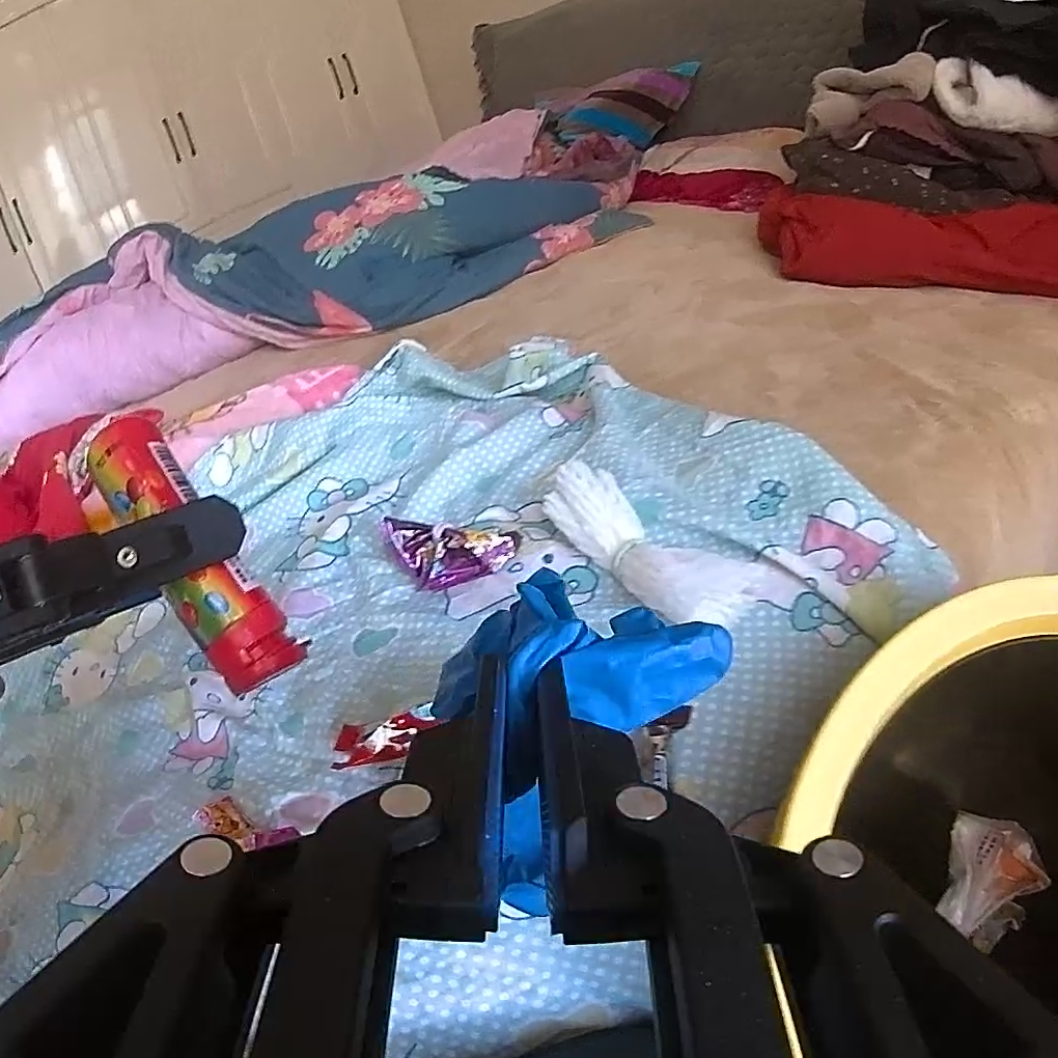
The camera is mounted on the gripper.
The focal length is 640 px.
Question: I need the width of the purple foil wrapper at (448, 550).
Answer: Around 0.038 m.

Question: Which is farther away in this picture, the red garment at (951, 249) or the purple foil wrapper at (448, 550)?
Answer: The red garment.

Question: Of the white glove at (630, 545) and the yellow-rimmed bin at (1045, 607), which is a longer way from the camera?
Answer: The white glove.

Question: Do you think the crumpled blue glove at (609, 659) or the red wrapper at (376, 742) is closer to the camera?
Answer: The crumpled blue glove.

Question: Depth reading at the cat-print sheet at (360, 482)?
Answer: Around 0.512 m.

